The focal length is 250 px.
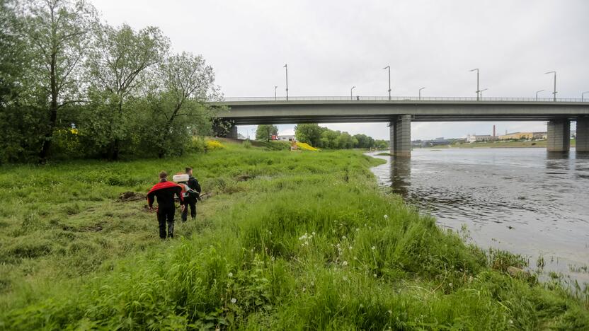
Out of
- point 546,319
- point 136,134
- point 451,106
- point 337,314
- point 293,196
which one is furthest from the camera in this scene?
point 451,106

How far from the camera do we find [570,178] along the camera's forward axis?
20.4 meters

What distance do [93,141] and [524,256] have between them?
1078 inches

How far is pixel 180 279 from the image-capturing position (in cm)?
389

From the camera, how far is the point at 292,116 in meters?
50.8

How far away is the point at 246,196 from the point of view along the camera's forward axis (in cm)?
1241

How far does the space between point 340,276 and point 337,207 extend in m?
4.20

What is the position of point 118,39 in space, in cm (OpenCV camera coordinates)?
(-1494, -1067, 2153)

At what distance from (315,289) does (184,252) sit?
260cm

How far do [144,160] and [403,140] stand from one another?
52191 mm

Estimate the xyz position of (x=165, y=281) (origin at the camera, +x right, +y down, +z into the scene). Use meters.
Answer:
(-1.79, 1.60, 3.51)

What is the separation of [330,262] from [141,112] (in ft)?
78.8

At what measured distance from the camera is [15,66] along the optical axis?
58.4ft

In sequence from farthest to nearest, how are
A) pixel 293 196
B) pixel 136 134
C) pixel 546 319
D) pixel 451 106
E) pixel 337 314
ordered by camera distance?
pixel 451 106, pixel 136 134, pixel 293 196, pixel 546 319, pixel 337 314

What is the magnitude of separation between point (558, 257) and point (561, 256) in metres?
0.10

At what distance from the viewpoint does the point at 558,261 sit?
6.37 m

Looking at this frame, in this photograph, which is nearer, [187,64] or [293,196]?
[293,196]

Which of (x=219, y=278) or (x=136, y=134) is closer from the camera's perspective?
(x=219, y=278)

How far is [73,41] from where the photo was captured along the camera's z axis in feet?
61.0

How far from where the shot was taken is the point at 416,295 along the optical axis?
3742 mm

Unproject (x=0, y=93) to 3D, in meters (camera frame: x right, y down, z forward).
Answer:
(-20.63, -5.04, 17.78)

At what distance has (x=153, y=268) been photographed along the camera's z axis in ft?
13.6

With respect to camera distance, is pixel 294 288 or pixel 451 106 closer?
pixel 294 288
